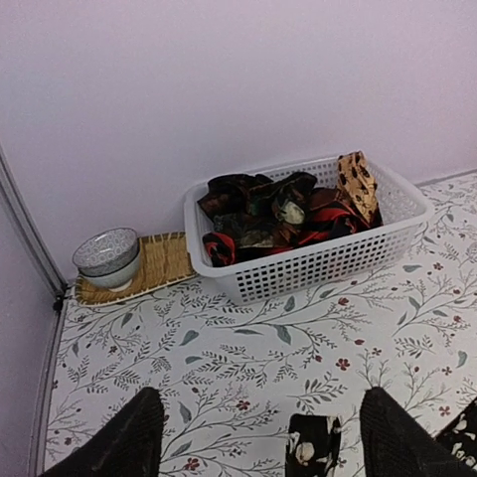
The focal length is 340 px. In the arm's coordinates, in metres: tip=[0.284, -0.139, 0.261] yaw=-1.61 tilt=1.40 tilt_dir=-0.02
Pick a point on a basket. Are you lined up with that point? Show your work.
Basket: pixel (269, 277)
Spot straight below the gripper: below the image
Error right in the image ≈ -0.017 m
Error up in the image ≈ 0.277 m
Image right, in the arm's axes = (cos(yaw), sin(yaw)) = (cos(-1.61), sin(-1.61)) = (-0.039, -0.999)
Image up, in the arm's axes = (-sin(yaw), cos(yaw)) = (0.999, -0.039)
Move = error right · image right + error up · image up = -0.017 · (-0.039, -0.999) + 0.277 · (0.999, -0.039) = (0.277, 0.006) m
New position = tip + move = (0.284, -0.139) + (0.277, 0.006) = (0.561, -0.133) m
Distance to move = √(0.277² + 0.006²) = 0.277 m
Lined up (within 0.02 m)? 0.277 ≥ 0.02, so no
